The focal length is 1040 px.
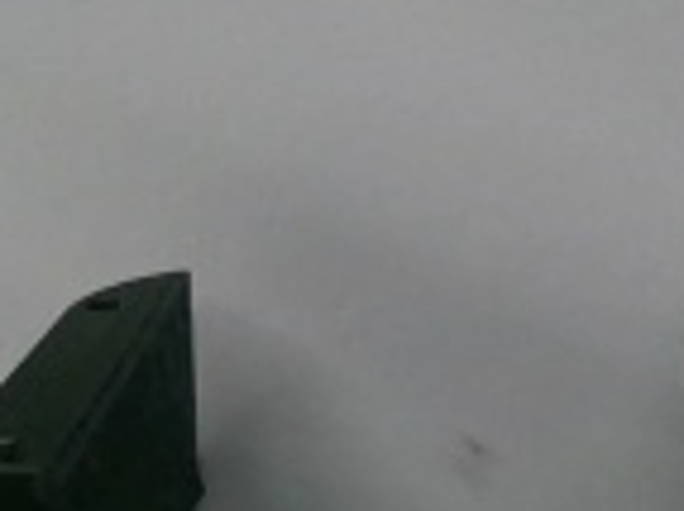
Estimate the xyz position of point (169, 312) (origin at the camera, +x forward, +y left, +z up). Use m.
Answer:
(0.086, 0.014, -0.005)

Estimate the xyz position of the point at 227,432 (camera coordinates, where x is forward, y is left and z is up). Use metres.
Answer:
(0.110, 0.012, -0.019)

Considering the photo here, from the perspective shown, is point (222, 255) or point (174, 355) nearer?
point (174, 355)

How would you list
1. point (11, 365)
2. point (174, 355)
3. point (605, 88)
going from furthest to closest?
point (605, 88) > point (11, 365) > point (174, 355)

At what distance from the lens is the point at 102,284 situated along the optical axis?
11.9 centimetres

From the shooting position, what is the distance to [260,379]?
0.113 m

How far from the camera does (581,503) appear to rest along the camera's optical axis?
0.105 m

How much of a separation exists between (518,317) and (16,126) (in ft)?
0.219

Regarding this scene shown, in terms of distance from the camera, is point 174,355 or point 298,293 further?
point 298,293

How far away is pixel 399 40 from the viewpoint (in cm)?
13.9

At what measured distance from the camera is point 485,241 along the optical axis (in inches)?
4.81

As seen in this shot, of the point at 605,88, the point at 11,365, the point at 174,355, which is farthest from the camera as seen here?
the point at 605,88

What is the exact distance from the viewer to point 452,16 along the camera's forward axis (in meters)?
0.142

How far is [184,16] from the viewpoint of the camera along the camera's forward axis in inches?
5.60

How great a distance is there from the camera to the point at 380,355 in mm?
114

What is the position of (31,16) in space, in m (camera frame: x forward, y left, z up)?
(0.142, 0.042, 0.032)

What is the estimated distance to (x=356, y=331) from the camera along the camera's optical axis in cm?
11.6

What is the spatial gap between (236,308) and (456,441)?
0.029 m

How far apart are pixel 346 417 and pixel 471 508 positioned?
1.6 centimetres

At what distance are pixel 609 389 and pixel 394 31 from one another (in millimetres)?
58

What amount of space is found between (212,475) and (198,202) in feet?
0.113

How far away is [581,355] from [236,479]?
4.0cm

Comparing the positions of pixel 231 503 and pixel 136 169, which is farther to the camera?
pixel 136 169
